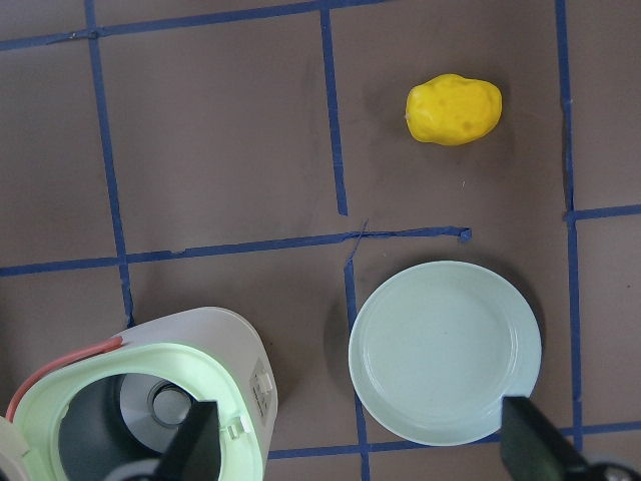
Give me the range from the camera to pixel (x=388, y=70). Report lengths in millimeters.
472 millimeters

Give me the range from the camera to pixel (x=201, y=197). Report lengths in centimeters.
49.4 centimeters

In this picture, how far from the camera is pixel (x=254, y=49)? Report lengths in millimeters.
475 millimeters

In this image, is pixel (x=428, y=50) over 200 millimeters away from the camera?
Yes

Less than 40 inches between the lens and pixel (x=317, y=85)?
Yes

